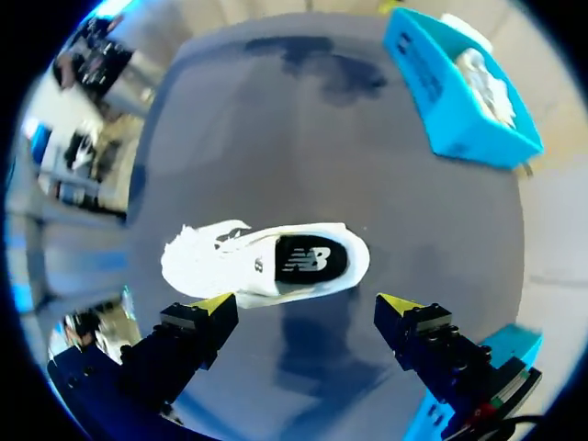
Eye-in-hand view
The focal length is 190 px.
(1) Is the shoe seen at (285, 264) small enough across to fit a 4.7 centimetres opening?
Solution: No.
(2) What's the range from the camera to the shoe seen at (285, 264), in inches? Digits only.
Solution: 9.2
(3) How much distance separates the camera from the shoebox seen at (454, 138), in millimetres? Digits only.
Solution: 214
